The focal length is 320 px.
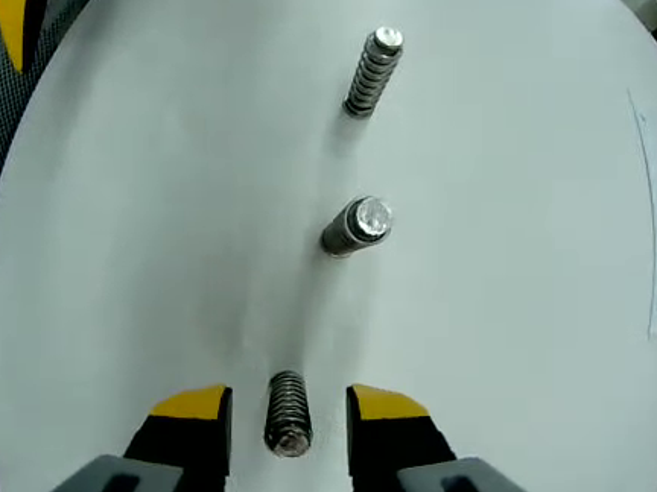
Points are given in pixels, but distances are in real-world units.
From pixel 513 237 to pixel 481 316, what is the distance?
5.1 centimetres

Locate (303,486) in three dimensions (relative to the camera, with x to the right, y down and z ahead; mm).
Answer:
(-9, 130, 137)

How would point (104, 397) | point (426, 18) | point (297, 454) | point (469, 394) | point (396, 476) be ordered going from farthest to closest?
point (426, 18) > point (469, 394) > point (104, 397) > point (297, 454) > point (396, 476)

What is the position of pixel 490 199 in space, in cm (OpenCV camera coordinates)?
(9.6, -2.6, 17.0)

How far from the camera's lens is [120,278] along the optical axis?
135 millimetres

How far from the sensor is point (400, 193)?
161mm

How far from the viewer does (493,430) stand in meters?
0.156

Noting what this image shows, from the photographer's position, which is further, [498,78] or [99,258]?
[498,78]

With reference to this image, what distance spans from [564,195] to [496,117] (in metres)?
0.075

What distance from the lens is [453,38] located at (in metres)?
0.183

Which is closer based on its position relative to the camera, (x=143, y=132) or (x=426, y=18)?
(x=143, y=132)

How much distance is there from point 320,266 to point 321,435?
86mm

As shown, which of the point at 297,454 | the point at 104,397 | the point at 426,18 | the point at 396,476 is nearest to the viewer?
the point at 396,476

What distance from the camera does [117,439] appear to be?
123 millimetres

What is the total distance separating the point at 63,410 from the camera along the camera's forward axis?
0.119 metres

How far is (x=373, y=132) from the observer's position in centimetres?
16.3

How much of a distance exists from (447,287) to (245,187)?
0.377 ft

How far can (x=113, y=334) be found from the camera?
5.16 inches

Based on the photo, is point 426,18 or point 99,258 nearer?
point 99,258

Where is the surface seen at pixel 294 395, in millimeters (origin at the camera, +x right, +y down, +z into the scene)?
(-12, 57, 113)

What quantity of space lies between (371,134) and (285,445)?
0.487 feet

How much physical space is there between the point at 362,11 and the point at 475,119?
0.339 feet

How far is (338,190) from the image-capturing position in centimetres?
15.6
